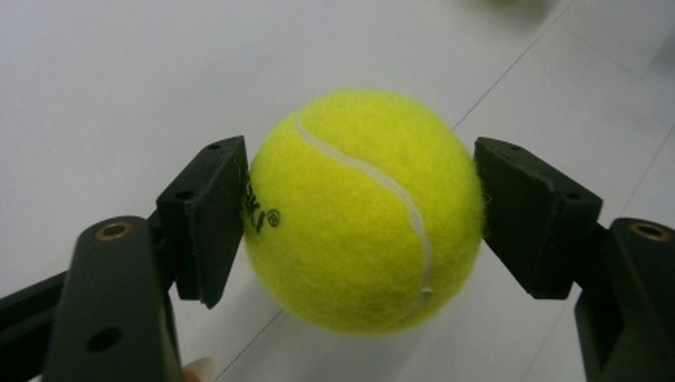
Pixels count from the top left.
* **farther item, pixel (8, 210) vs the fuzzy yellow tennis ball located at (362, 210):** Pixel (8, 210)
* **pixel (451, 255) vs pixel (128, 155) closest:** Pixel (451, 255)
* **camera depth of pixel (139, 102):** 17.0 centimeters
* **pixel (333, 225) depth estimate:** 8.2 centimeters
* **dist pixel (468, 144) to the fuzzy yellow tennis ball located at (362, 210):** 12.3 centimeters
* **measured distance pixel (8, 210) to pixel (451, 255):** 17.7 centimeters
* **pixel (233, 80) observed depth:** 18.1 centimeters
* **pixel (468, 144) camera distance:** 18.2 centimeters
